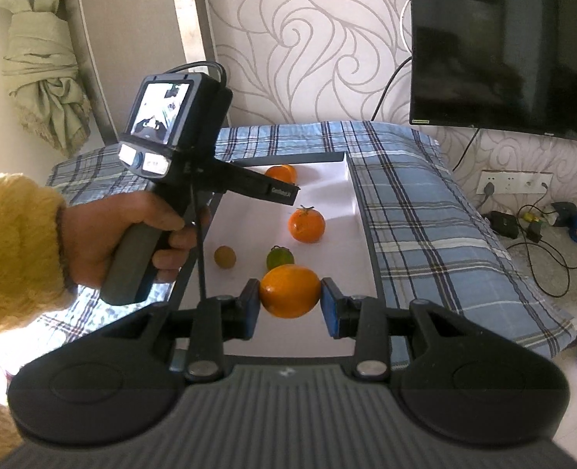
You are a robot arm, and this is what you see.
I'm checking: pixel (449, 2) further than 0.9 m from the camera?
no
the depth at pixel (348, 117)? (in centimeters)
66.8 cm
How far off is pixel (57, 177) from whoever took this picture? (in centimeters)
56.9 cm
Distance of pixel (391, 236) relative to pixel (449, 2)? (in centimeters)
51.7 cm
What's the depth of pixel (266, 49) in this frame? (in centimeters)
56.6 cm
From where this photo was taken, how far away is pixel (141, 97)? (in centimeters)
17.8 cm
